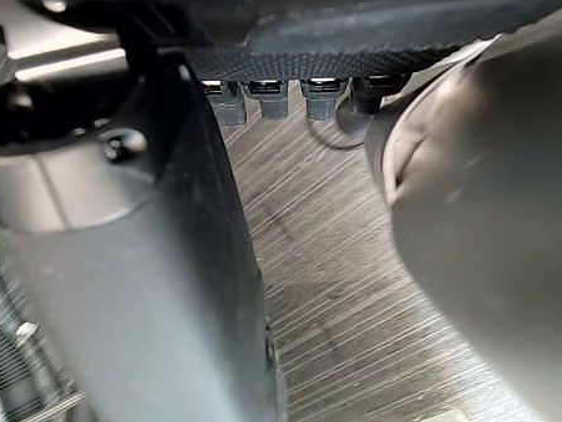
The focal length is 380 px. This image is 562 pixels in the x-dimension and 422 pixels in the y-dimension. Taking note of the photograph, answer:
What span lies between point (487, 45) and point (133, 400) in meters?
0.160

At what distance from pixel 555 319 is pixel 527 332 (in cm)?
1.1

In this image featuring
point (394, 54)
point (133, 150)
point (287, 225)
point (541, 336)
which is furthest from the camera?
point (287, 225)

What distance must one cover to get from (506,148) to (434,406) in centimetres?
78.2

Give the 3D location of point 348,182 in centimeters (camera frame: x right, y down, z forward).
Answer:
(11.7, -5.1, 66.0)

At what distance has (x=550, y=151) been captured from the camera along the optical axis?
10.6 cm

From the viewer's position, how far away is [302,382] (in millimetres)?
819

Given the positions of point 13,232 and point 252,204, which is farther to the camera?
point 252,204

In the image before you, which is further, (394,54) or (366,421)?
(366,421)

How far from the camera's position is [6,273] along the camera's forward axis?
90.0 cm

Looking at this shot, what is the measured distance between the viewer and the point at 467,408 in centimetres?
74.1

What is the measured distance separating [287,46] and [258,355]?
6.2cm

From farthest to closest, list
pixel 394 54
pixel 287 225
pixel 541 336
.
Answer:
1. pixel 287 225
2. pixel 541 336
3. pixel 394 54

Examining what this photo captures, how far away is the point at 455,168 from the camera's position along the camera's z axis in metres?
0.141

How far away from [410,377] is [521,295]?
2.390 ft

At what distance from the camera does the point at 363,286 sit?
28.21 inches

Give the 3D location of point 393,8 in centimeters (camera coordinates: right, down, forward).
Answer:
(1.6, -2.9, 5.2)

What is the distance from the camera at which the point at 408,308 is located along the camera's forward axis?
0.707m

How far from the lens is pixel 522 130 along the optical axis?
116 millimetres

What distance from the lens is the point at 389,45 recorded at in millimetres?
64

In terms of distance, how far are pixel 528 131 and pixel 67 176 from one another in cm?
12.4

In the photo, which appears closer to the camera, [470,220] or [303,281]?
[470,220]

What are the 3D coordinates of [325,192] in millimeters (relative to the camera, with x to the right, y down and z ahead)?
(80, -34, 676)
